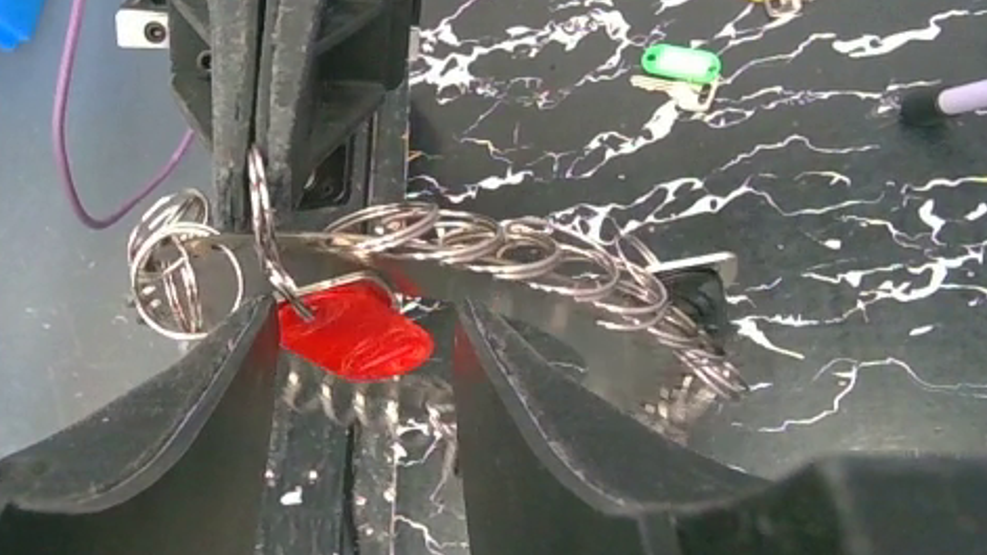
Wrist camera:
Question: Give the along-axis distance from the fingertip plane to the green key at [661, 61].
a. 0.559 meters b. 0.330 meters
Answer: b.

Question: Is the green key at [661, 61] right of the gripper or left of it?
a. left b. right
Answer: b.

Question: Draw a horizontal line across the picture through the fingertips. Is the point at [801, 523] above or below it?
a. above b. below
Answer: b.

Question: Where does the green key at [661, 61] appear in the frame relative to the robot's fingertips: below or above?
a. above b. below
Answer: a.

